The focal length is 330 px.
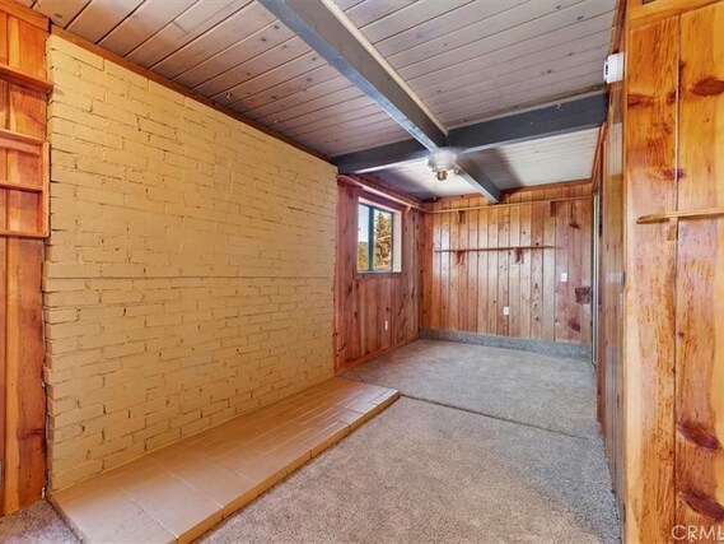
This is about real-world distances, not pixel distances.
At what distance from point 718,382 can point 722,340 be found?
0.48 feet

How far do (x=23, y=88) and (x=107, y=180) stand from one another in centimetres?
50

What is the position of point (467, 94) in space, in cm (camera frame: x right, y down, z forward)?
(69, -117, 223)

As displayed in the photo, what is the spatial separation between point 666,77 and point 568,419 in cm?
236

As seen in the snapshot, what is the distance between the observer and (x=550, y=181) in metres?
4.65

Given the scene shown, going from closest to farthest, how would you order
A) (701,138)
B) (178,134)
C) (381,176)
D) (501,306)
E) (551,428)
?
(701,138) < (178,134) < (551,428) < (381,176) < (501,306)

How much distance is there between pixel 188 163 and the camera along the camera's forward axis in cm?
213

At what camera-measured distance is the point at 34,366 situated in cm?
154

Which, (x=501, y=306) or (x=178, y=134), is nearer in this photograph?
(x=178, y=134)

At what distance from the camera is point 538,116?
2.40m

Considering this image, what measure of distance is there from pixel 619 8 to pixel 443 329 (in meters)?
4.55

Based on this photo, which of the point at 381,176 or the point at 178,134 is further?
the point at 381,176

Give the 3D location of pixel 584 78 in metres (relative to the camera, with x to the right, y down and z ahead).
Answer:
(1.33, -1.16, 2.05)

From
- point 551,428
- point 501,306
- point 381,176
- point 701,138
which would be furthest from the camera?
point 501,306

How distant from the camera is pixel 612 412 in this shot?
1829 mm

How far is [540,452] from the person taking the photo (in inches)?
86.3

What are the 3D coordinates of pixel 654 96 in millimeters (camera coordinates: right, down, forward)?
(1087, -655, 1289)

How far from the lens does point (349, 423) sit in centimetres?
242

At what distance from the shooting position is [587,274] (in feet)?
14.9

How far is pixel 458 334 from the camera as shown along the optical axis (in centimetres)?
540

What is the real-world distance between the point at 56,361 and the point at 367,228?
356 cm

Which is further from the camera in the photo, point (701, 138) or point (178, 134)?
point (178, 134)

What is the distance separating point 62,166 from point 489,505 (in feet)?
8.92
